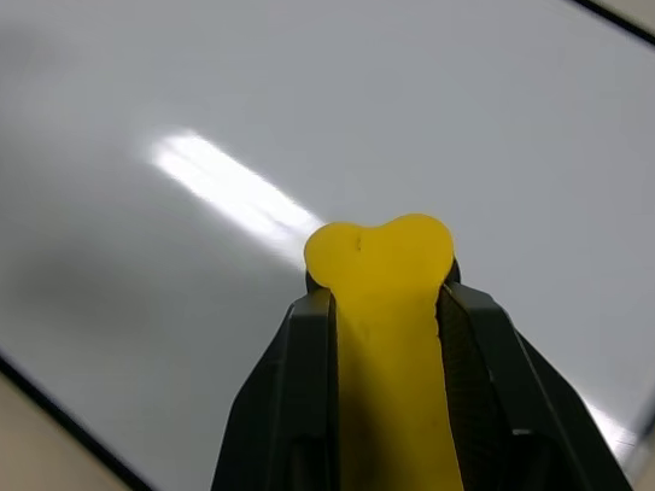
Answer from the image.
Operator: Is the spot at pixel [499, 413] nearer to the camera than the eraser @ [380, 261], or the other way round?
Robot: the spot at pixel [499, 413]
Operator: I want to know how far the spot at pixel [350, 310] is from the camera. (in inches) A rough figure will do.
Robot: 4 in
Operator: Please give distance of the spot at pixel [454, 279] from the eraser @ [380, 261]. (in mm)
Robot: 18 mm
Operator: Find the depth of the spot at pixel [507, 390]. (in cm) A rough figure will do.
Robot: 7 cm
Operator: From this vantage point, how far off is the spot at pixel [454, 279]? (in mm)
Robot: 108 mm
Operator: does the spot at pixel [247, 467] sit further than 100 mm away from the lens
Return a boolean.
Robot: false
